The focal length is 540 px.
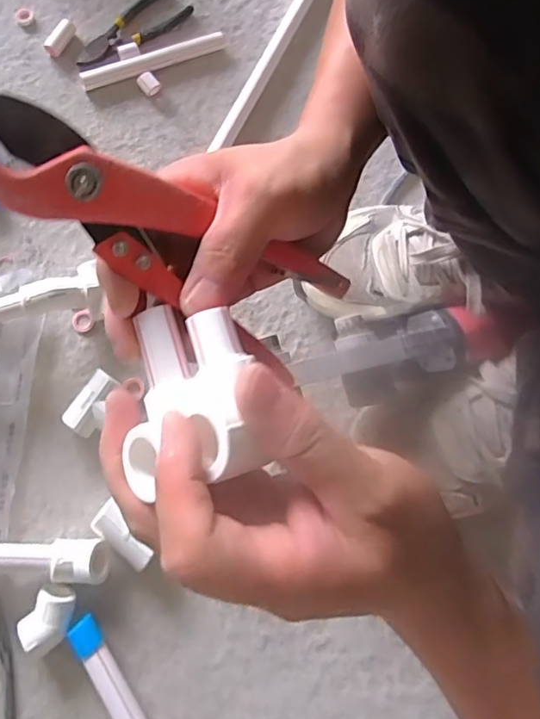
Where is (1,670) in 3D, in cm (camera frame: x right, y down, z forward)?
(-21.8, 22.9, 48.6)

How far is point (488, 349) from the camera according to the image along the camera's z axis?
521 mm

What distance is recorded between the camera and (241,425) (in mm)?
224

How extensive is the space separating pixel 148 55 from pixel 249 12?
0.15 metres

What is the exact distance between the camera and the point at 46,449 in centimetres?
51.0

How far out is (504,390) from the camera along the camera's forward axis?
0.51 meters

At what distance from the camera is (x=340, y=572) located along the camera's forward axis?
0.23 m

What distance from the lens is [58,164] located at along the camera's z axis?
218 mm

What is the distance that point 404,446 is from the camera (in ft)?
1.71

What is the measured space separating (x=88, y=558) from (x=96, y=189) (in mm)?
346

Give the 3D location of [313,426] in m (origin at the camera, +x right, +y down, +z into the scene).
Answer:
(0.013, 0.020, 0.230)

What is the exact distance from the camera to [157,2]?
0.57m

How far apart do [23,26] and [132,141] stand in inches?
7.94

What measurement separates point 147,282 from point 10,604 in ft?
1.18

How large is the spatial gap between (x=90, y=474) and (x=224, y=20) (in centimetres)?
52.9

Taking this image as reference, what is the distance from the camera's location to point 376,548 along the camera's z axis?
0.23m

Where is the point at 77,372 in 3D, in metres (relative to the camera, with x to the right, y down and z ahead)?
(-0.187, 0.007, 0.521)
